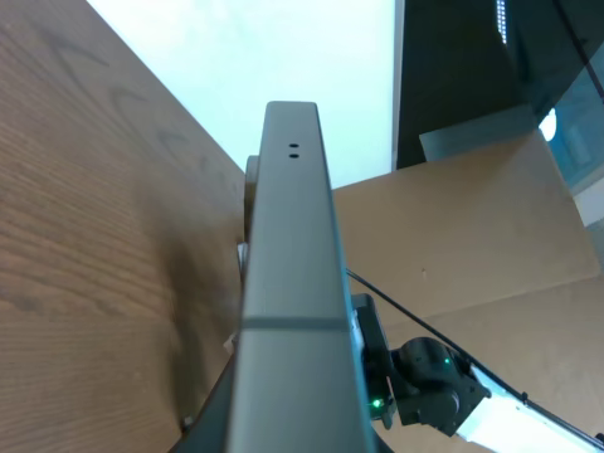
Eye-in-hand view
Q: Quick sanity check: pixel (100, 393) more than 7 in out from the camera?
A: Yes
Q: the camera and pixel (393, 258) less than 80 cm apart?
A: No
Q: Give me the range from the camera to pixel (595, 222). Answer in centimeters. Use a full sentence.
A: Pixel (595, 222) appears at a camera distance of 293.0 cm.
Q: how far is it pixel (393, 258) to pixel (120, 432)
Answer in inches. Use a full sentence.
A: The vector from pixel (393, 258) to pixel (120, 432) has a length of 34.7 in.
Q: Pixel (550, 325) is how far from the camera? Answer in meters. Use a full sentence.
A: From where the picture was taken, pixel (550, 325) is about 0.982 m away.
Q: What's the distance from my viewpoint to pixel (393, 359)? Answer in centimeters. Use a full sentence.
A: The distance between the lens and pixel (393, 359) is 41.5 cm.
